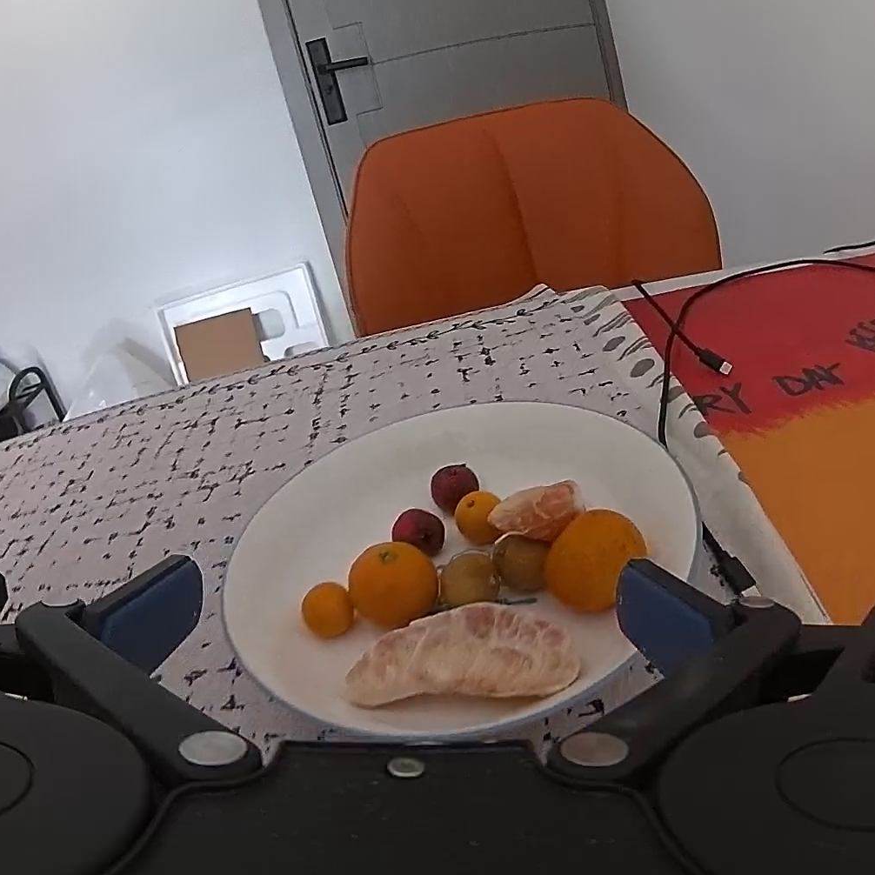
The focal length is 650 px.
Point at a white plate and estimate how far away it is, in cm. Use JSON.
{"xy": [345, 501], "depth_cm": 33.5}
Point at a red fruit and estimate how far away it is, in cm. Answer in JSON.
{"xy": [418, 529], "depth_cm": 29.9}
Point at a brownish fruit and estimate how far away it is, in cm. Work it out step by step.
Pixel: (519, 560)
Edge pixels: (515, 590), (523, 536)
Size in the image = √((523 - 515)² + (590 - 536)²) = 55 px
Physical size ≈ 2.3 cm
Distance = focal length · physical size / size in the image = 650 · 2.3 / 55 = 27.2 cm
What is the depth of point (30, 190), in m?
1.61
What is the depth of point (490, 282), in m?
0.80
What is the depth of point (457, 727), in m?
0.19
